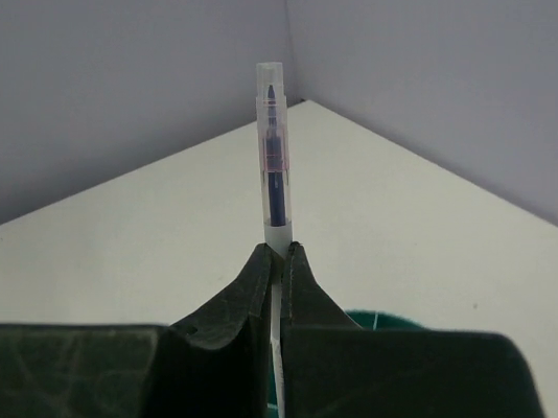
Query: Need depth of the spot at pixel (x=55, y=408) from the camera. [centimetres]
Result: Approx. 3.1 centimetres
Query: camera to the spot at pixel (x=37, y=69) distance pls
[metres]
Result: Approx. 0.573 metres
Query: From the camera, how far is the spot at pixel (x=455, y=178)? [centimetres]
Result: Approx. 50.7 centimetres
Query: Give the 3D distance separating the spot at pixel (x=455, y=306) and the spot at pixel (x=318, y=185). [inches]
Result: Approx. 9.5 inches
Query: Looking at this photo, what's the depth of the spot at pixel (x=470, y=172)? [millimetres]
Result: Approx. 503 millimetres
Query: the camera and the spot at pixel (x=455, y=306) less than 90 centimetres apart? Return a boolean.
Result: True
